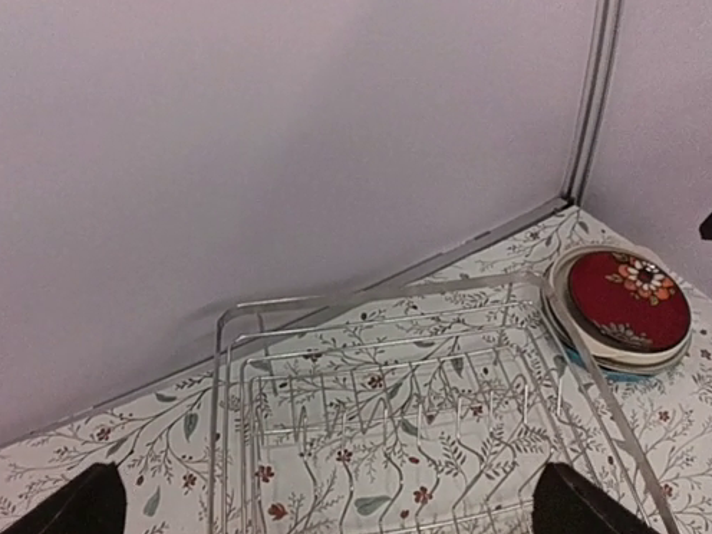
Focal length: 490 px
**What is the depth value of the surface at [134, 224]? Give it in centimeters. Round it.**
Approximately 39 cm

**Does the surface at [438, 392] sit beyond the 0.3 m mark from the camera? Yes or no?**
Yes

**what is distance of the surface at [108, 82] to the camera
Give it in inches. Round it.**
Approximately 12 in

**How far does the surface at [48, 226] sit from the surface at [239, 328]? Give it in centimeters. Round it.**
Approximately 24 cm

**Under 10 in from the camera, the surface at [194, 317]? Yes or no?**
No

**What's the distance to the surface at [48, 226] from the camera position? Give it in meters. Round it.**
Approximately 0.34 m

